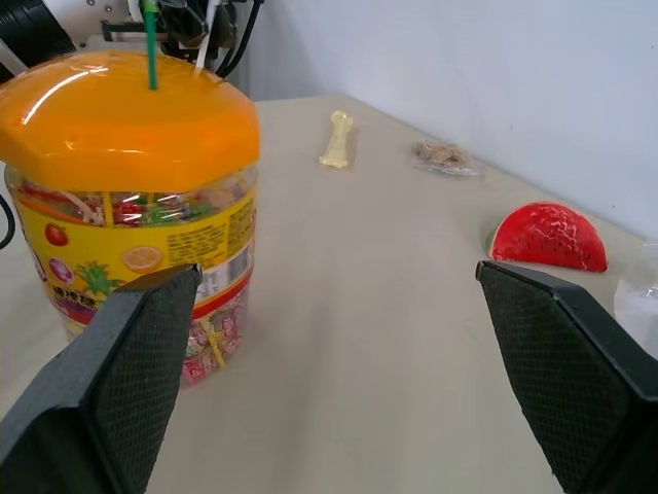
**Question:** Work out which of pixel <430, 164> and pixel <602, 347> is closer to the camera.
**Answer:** Pixel <602, 347>

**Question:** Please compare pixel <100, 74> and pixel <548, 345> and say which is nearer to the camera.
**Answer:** Pixel <548, 345>

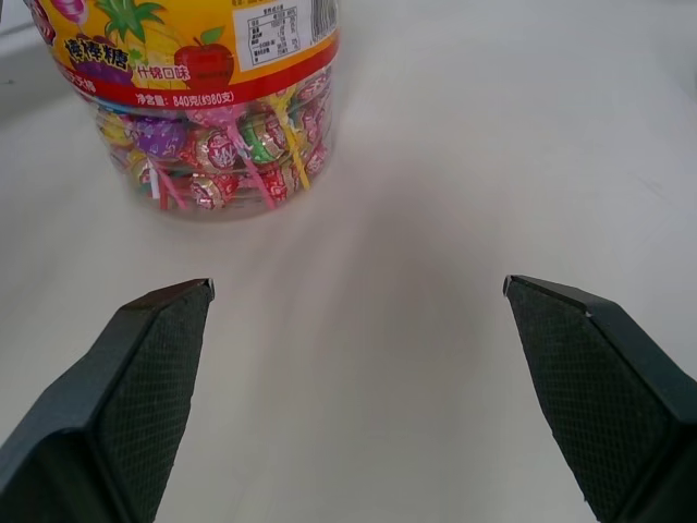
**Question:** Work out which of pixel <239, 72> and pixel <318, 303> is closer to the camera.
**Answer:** Pixel <239, 72>

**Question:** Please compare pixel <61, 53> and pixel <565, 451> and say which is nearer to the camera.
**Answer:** Pixel <565, 451>

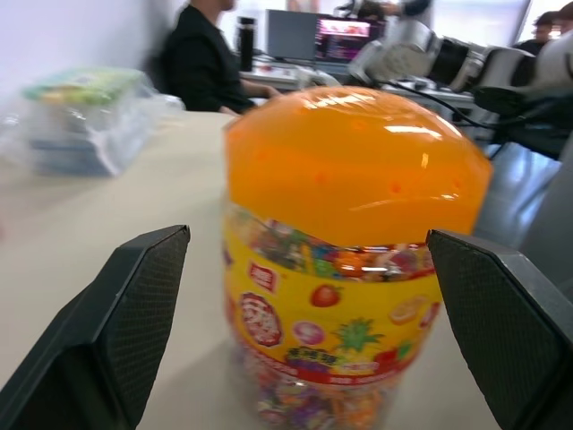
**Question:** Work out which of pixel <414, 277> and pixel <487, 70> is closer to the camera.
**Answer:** Pixel <414, 277>

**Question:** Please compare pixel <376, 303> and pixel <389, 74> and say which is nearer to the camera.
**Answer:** Pixel <376, 303>

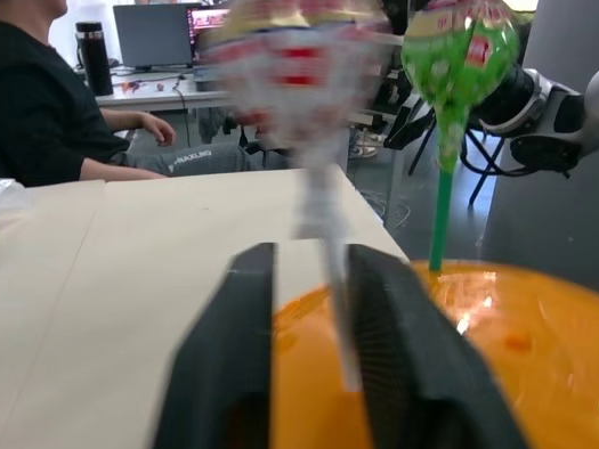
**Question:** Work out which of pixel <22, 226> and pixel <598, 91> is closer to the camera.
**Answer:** Pixel <598, 91>

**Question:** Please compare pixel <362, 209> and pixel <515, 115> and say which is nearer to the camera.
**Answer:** Pixel <515, 115>

